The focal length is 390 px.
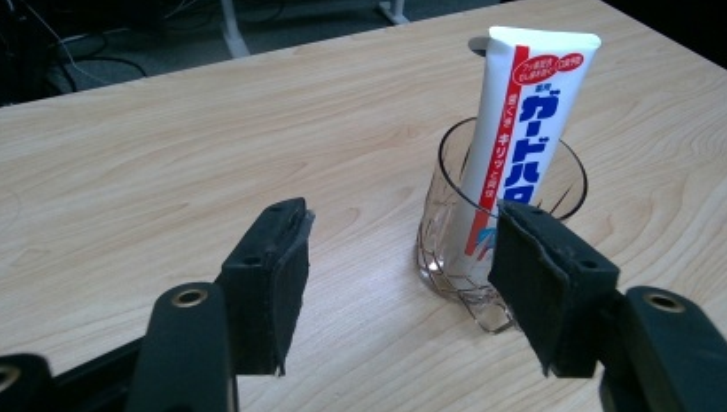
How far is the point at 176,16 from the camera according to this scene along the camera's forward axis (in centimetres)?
160.6

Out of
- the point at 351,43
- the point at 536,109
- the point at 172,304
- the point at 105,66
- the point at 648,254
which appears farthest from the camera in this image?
the point at 105,66

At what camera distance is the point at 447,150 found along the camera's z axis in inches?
8.72

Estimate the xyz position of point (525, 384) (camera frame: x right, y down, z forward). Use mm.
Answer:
(98, 107, 230)

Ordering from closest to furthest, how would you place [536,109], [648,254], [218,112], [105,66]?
[536,109] → [648,254] → [218,112] → [105,66]

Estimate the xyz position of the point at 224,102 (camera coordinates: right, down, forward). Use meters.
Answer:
(-0.133, -0.099, 0.369)

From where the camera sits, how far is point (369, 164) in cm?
33.2

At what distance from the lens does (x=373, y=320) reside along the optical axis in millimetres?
247

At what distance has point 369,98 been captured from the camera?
38.7 centimetres

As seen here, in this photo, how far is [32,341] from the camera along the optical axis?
0.226m

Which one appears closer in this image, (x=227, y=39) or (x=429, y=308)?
(x=429, y=308)

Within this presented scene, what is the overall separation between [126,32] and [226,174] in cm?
161.9

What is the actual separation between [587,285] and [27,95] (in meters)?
1.623

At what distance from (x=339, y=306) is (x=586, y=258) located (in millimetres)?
196

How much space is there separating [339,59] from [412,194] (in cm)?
20.1

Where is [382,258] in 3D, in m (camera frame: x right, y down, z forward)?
(0.013, 0.037, 0.276)

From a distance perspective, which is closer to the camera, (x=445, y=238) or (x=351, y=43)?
(x=445, y=238)

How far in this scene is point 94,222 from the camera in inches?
10.94

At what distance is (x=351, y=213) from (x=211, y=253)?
0.105 metres

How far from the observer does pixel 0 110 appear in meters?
0.340

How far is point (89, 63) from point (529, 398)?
173.8 centimetres

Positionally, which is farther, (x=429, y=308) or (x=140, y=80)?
(x=140, y=80)

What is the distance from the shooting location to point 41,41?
137.0 cm
